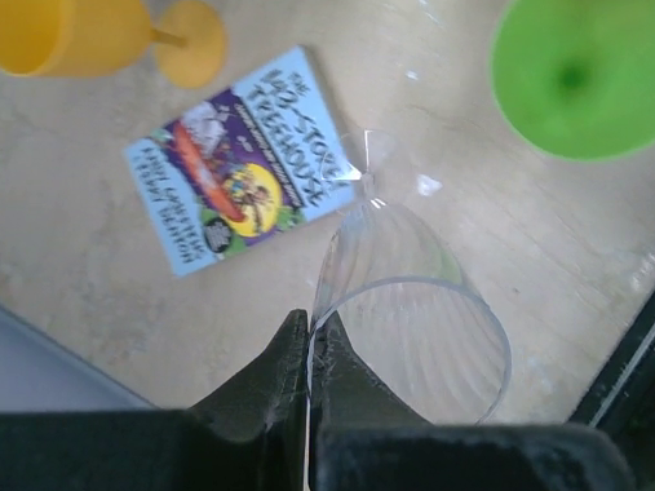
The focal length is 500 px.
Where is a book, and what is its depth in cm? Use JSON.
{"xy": [242, 169], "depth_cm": 42.5}
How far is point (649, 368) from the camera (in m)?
0.37
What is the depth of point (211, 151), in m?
0.43
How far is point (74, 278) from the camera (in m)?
0.54
